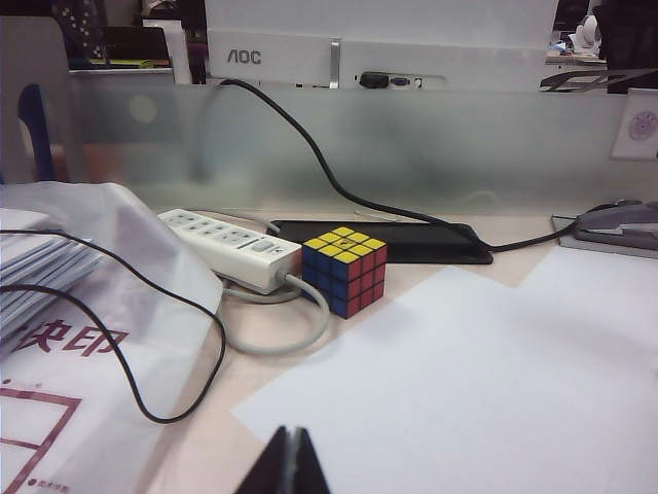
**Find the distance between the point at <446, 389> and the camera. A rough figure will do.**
34 cm.

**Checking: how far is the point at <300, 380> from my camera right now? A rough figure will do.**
35 cm.

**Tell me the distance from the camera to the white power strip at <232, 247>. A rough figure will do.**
45 cm.

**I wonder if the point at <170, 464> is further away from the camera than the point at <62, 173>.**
No.

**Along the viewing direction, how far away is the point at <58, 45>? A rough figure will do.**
54 cm.

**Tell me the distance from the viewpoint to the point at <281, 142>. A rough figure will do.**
61 cm.

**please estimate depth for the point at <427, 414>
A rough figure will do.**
32 cm.

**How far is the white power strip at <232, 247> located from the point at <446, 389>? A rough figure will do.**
23 cm.

